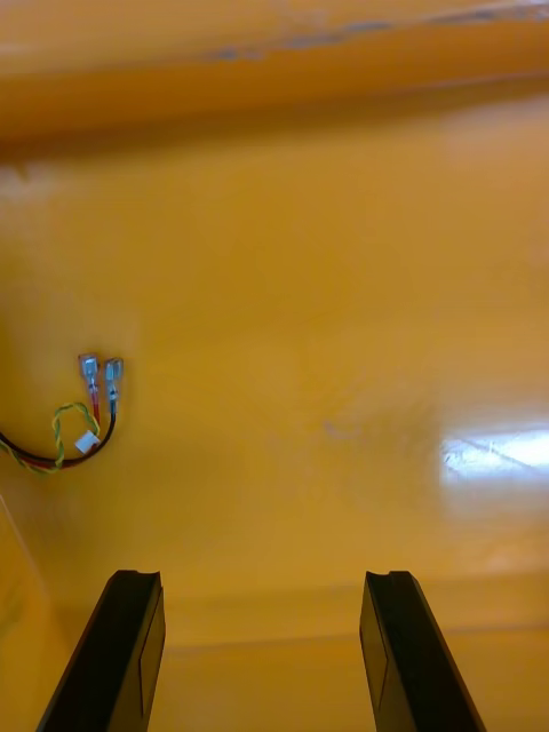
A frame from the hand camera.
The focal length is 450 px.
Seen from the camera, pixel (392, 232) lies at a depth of 16.0 cm.
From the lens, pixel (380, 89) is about 13.9 cm away.
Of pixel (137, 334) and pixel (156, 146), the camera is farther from pixel (137, 334).
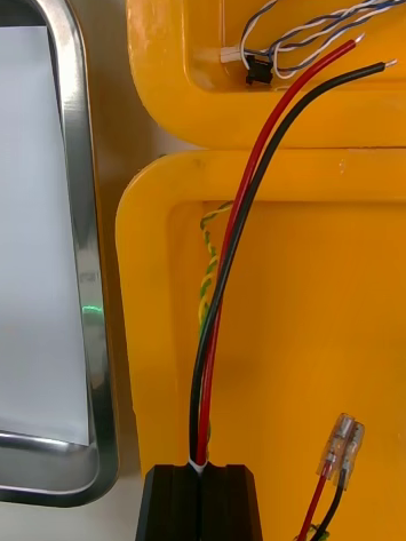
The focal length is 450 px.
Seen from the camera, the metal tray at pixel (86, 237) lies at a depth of 18.3 cm.
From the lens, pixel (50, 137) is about 19.7 cm away.
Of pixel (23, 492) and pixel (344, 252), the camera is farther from pixel (23, 492).
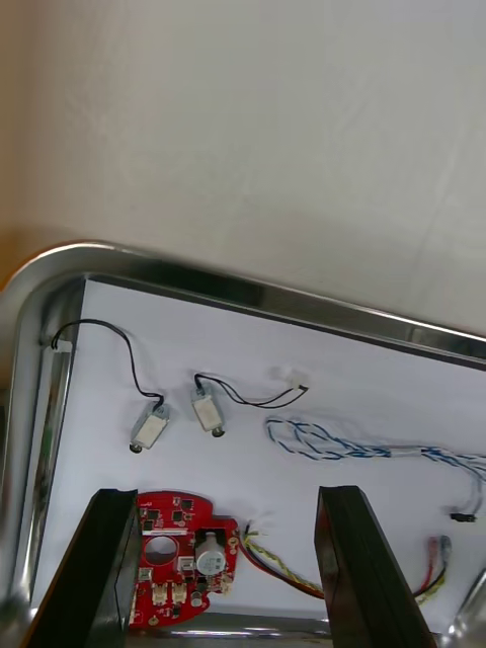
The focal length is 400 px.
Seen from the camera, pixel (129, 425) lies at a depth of 20.1 cm.
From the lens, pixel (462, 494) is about 25.2 cm away.
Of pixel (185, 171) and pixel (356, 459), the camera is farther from pixel (356, 459).
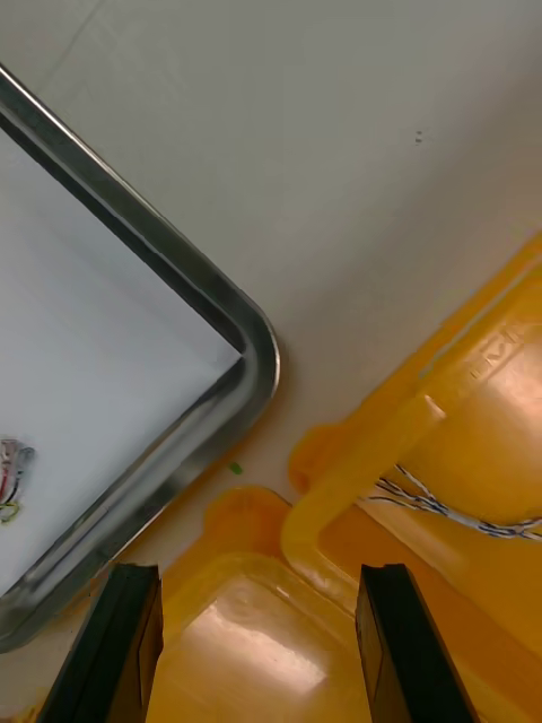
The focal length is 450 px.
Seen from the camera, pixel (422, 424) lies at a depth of 17.0 cm.
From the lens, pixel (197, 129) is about 20.3 cm away.
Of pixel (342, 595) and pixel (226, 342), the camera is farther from pixel (226, 342).
